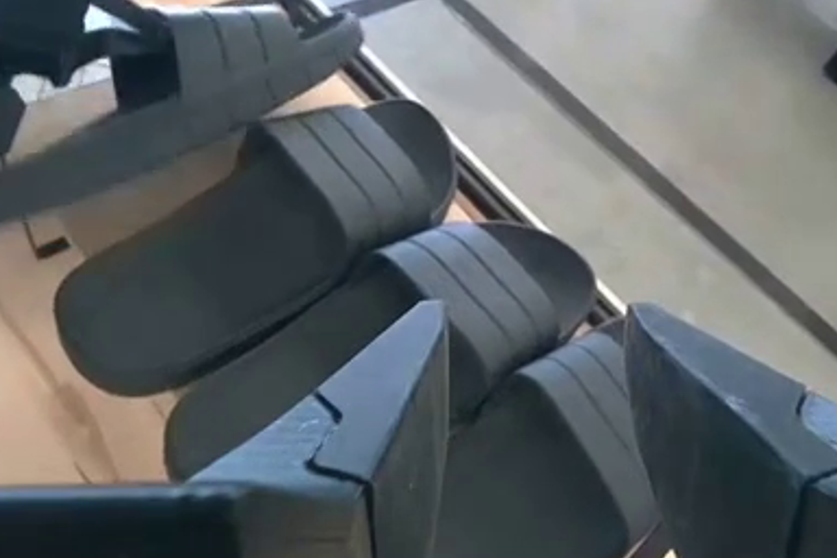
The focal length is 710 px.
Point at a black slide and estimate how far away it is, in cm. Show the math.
Pixel: (343, 182)
Endpoints: (71, 356), (433, 118)
Size in the image = √((433 − 71)² + (356 − 118)²) = 433 px
Actual size ≈ 23.9 cm
Distance = focal length × actual size / size in the image = 710 × 23.9 / 433 = 39.2 cm
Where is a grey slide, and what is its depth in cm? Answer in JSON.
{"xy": [240, 62], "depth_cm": 36.2}
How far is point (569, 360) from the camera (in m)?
0.346
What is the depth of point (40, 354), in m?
0.467
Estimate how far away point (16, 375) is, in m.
0.455
